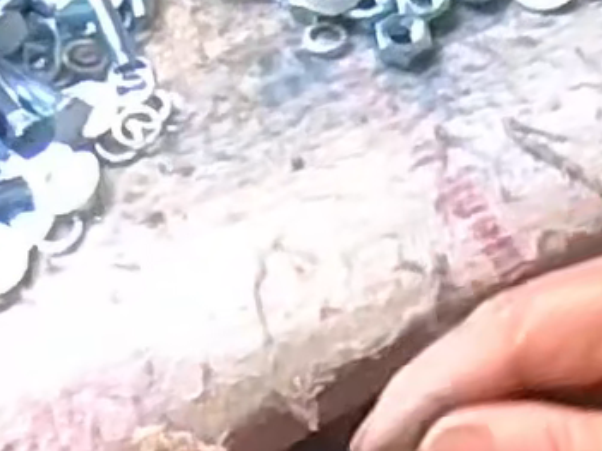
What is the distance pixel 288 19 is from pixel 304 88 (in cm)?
2.7

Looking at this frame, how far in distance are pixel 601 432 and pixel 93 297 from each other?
14.4cm

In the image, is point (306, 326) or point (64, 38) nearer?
point (306, 326)

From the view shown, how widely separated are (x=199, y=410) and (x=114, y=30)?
0.407 feet

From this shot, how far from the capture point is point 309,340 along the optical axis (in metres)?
0.279

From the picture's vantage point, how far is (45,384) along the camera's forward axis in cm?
27.1

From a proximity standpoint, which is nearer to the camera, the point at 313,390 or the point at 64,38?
the point at 313,390

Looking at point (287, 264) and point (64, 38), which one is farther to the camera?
point (64, 38)

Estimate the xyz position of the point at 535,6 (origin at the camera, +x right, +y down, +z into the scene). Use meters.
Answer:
(0.077, -0.072, 0.339)

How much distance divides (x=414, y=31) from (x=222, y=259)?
3.89 inches

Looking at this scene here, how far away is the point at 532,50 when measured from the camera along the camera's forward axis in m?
0.331

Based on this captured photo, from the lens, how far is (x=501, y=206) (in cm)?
29.7

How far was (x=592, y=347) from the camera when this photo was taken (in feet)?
0.655

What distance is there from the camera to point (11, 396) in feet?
0.886

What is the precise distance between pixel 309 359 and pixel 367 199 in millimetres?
51

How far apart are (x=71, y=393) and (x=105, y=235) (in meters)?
0.049

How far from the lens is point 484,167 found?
11.92 inches

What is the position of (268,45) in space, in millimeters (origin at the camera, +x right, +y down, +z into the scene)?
(-10, -57, 331)

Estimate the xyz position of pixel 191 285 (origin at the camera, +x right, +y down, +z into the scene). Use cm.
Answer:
(-3.0, 1.6, 28.7)

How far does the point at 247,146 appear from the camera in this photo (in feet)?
1.032

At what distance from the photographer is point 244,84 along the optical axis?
0.324 meters
